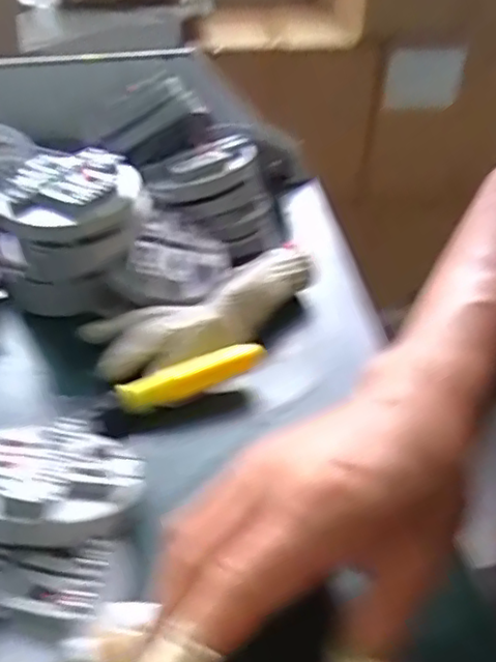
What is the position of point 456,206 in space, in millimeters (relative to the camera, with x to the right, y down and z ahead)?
(470, -278, 1613)

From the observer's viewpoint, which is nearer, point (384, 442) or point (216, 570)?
point (216, 570)

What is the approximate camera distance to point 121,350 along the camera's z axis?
461 millimetres

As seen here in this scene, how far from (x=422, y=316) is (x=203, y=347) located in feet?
0.554

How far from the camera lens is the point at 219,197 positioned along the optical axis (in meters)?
0.593

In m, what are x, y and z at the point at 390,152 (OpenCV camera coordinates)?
(0.308, -0.384, 1.540)

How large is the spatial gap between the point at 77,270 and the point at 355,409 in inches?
11.07

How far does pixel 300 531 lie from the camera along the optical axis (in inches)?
9.26

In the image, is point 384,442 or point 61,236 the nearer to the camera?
point 384,442

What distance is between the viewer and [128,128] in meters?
0.597

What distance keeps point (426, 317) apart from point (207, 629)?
0.659 ft

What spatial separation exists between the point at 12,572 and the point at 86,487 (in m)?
0.054

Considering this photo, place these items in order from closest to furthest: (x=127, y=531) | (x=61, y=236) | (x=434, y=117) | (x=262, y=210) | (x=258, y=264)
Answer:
(x=127, y=531) < (x=61, y=236) < (x=258, y=264) < (x=262, y=210) < (x=434, y=117)

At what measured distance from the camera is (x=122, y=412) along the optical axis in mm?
424

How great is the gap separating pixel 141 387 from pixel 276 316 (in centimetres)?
13.7

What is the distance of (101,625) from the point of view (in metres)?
0.289

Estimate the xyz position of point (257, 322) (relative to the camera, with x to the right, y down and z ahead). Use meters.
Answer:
(0.006, -0.005, 0.499)

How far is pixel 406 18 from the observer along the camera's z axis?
146.6 centimetres

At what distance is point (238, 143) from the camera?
62.2cm

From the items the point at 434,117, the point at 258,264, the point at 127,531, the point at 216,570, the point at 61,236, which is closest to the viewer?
the point at 216,570

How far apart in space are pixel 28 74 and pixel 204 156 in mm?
213

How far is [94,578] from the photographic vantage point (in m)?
0.307

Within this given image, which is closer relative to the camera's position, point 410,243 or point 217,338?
point 217,338
